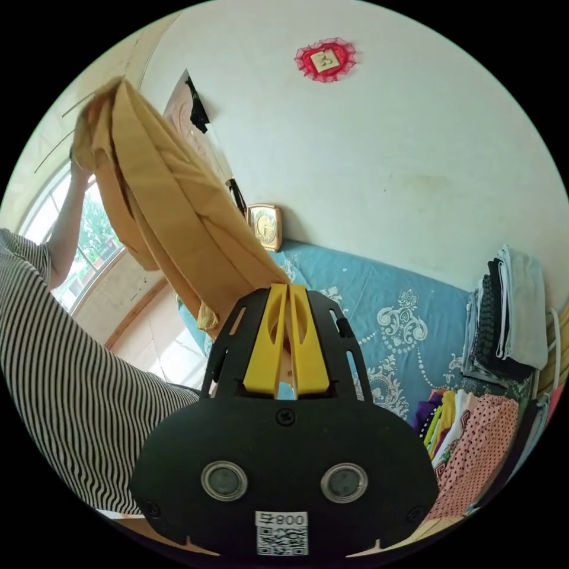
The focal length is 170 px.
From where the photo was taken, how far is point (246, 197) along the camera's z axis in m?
1.590

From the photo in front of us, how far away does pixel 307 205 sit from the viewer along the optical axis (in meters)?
1.212

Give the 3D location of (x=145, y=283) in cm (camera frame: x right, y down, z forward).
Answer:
(-335.9, -13.8, 310.8)

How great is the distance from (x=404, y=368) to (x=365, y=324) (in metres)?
0.320

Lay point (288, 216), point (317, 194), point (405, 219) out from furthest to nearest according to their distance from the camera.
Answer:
point (288, 216)
point (317, 194)
point (405, 219)

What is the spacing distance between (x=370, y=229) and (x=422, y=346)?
0.791m

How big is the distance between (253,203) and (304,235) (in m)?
0.681

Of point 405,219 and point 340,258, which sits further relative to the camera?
point 340,258

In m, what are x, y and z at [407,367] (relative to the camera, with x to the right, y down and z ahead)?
(0.584, 0.377, 0.621)

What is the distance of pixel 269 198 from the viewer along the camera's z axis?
4.609 ft

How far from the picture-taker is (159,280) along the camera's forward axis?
332.7 centimetres

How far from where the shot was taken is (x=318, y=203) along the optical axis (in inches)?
44.45

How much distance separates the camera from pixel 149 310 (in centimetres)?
315.6

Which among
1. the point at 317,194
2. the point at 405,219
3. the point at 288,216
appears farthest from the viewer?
the point at 288,216

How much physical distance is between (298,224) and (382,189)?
0.800m

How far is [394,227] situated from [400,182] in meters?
0.291

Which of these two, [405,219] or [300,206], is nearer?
[405,219]

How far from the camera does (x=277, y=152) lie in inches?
38.80

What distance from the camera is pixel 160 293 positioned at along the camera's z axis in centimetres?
337.7

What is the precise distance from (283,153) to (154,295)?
162.96 inches

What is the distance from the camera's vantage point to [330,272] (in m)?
1.187

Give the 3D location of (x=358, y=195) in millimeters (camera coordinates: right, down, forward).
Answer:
(453, -585, 888)

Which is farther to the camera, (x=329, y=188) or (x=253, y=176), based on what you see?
(x=253, y=176)
